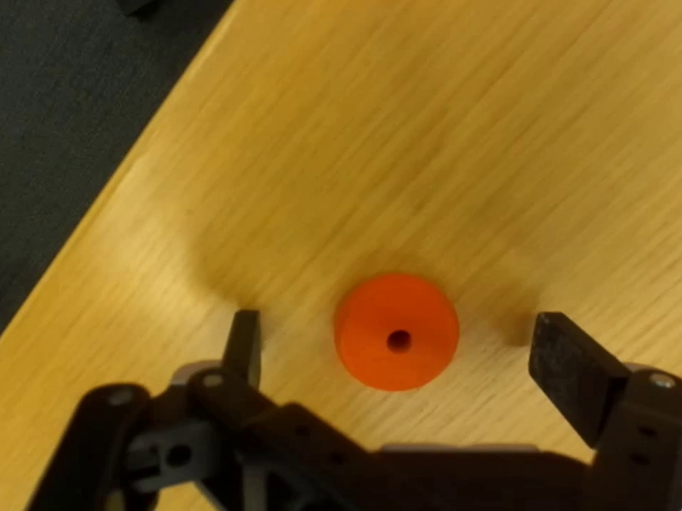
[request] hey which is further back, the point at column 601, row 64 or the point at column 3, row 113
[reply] The point at column 3, row 113.
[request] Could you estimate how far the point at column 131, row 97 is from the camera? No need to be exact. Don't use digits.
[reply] One thousand eighty-four millimetres.
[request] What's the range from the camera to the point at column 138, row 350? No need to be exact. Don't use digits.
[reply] One hundred sixty-two millimetres.
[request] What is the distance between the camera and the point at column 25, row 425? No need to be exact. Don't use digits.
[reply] One hundred sixty-seven millimetres.
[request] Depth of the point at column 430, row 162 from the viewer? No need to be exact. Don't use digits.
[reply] One hundred fifty millimetres.
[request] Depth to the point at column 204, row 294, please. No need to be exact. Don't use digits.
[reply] One hundred fifty-seven millimetres.
